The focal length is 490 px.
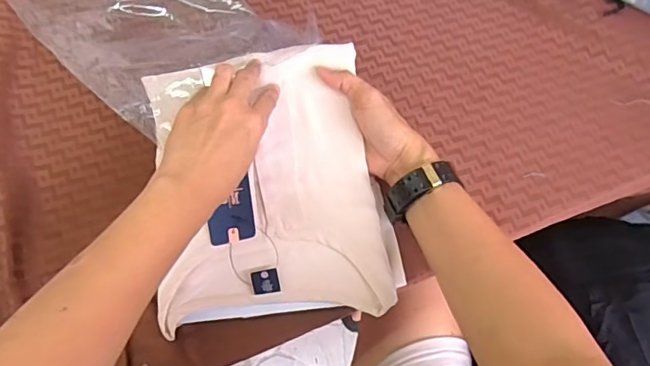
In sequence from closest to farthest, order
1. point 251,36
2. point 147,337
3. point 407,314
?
point 147,337
point 251,36
point 407,314

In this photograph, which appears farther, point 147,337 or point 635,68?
point 635,68

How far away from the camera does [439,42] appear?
0.618m

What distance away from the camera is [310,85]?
49.1cm

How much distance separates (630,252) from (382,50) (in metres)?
0.370

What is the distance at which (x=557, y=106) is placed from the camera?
1.919ft

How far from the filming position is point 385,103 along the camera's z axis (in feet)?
1.523

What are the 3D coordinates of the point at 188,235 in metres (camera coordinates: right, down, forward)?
(-0.102, 0.039, 0.369)

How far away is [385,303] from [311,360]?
0.662 m

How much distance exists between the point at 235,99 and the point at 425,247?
0.212 metres

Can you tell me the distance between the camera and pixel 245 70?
451 mm

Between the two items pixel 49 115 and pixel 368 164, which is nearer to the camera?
pixel 368 164

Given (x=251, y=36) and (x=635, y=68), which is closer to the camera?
(x=251, y=36)

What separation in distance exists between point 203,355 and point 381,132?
266 mm

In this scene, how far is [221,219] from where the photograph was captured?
47.9cm

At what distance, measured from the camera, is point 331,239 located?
477mm

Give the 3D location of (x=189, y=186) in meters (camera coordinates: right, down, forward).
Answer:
(-0.103, 0.003, 0.377)

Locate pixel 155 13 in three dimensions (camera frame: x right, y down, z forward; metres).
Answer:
(-0.207, -0.207, 0.602)

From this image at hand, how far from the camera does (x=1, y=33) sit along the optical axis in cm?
56.7

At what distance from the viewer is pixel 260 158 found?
490 millimetres

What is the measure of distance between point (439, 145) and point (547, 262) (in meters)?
0.182

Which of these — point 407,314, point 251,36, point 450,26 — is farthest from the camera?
point 450,26

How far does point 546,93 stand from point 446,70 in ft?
0.399
